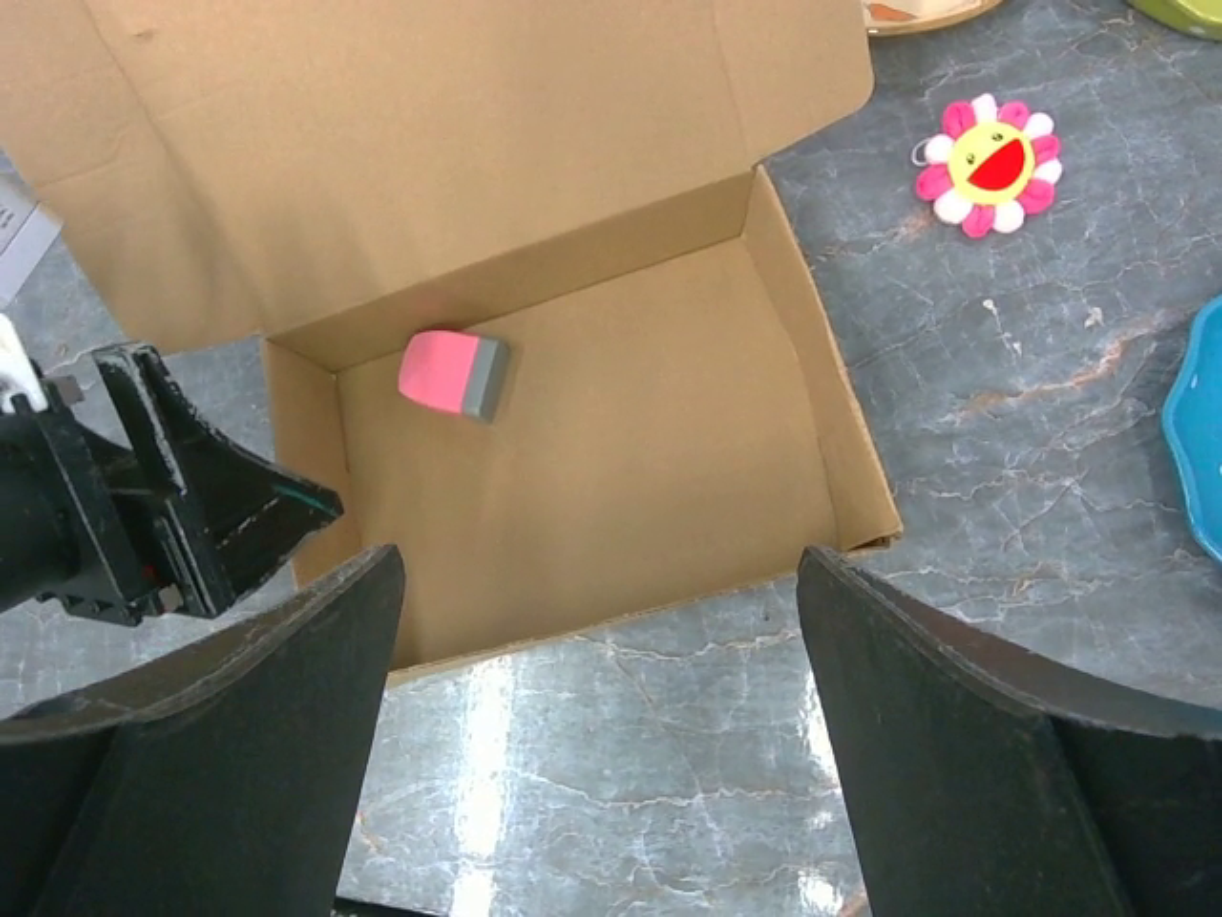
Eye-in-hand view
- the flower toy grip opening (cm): 6.3
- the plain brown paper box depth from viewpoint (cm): 33.9
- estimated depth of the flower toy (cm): 36.2
